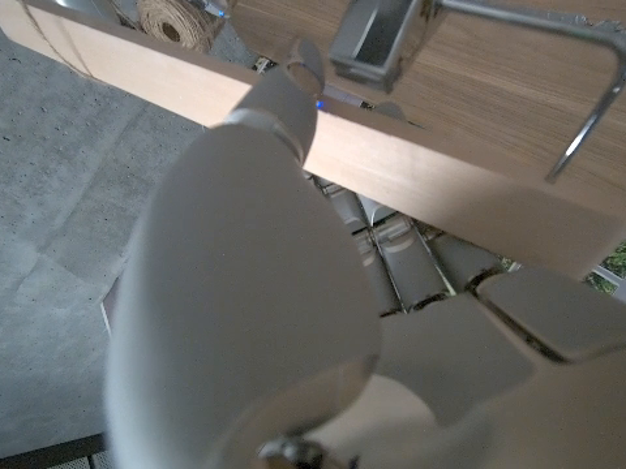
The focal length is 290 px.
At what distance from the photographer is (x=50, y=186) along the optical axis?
2.615 ft

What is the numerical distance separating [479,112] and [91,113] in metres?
0.89

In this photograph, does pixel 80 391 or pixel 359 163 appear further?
pixel 80 391

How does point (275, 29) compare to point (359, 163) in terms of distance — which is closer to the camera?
point (359, 163)

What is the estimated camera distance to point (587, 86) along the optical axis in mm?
298

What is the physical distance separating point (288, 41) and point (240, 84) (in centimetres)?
67.1

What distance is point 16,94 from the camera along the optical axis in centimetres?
68.6

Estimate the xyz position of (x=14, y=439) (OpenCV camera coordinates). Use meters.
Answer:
(-1.036, 0.661, 1.074)

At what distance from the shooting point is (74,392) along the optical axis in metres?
1.14

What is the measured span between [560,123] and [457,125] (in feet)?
0.57

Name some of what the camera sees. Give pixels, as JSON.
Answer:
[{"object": "pale hanger bar", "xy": [444, 176]}, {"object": "hook", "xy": [607, 95]}]

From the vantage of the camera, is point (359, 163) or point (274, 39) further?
point (274, 39)

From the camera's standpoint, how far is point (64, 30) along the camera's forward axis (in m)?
0.20

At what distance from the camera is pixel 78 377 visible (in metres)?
1.12

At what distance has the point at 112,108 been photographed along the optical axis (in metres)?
0.80

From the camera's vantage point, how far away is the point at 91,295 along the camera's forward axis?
1.01 meters

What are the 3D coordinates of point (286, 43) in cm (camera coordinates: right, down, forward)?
(-6.3, -43.3, 73.4)
